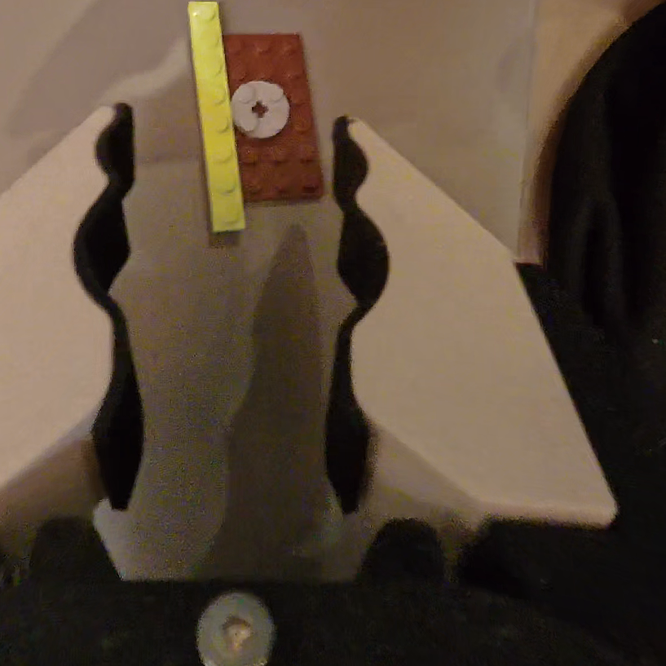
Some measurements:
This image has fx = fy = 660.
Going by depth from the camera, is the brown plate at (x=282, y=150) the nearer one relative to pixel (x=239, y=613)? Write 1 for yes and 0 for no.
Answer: 0
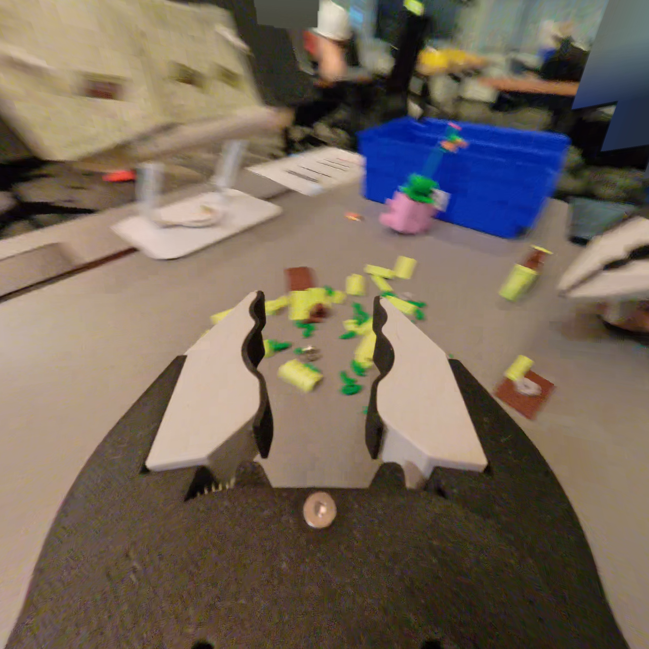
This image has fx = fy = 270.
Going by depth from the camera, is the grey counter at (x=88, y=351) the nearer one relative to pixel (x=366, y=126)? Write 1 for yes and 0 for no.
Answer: 1
